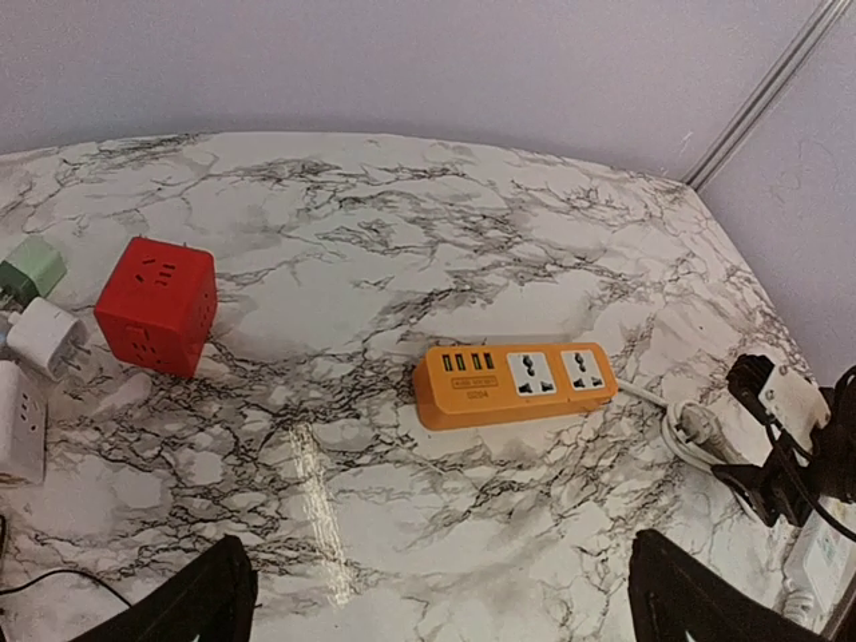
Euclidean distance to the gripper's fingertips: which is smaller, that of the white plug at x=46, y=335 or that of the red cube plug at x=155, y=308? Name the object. The red cube plug
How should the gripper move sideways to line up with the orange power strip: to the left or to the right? Right
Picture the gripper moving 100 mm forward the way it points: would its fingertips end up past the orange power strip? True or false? False
